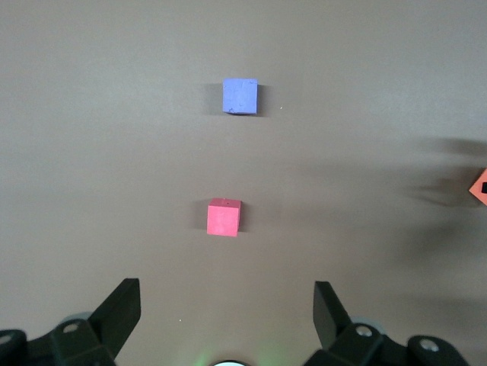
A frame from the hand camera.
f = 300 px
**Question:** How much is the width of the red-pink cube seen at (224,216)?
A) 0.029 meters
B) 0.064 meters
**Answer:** B

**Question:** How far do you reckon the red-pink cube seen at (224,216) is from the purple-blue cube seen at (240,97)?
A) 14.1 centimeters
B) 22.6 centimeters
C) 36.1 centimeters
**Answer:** B

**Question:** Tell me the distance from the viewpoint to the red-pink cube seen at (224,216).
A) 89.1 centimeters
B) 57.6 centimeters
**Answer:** B

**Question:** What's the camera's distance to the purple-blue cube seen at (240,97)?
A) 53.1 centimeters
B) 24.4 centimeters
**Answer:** A

